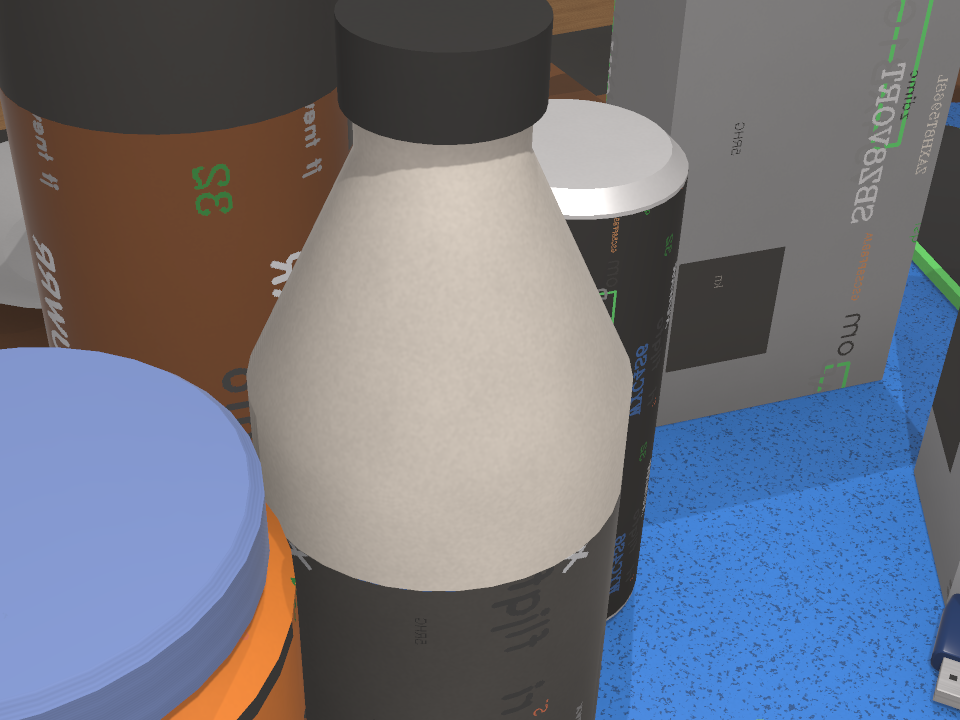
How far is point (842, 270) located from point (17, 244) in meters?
0.303

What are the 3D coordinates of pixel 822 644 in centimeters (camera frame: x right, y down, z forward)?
(9.1, 7.6, 35.4)

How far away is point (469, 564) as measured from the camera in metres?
0.200

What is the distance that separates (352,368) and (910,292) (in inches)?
14.13

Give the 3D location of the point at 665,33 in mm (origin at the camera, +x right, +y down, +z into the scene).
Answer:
(50, -88, 358)

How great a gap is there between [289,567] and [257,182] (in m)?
0.098

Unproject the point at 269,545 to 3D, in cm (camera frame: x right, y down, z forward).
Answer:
(-3.2, 2.8, 20.0)

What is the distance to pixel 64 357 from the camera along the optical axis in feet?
0.688

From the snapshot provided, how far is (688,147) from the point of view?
37.0 cm

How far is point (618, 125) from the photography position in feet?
0.991

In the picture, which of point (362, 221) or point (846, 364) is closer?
point (362, 221)

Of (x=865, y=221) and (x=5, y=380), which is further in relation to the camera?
(x=865, y=221)

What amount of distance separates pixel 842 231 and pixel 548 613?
23.3cm

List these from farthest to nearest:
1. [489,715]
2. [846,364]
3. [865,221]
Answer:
[846,364]
[865,221]
[489,715]

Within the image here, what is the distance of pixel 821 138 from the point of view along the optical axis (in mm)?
384

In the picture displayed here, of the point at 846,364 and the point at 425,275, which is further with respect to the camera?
the point at 846,364

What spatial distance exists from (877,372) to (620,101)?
13.6 centimetres

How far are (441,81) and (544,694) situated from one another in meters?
0.108

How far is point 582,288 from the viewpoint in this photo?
0.201m

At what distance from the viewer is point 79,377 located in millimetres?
206

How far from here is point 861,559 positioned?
381mm

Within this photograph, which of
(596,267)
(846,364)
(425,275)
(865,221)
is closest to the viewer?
(425,275)

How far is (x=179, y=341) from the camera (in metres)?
0.285
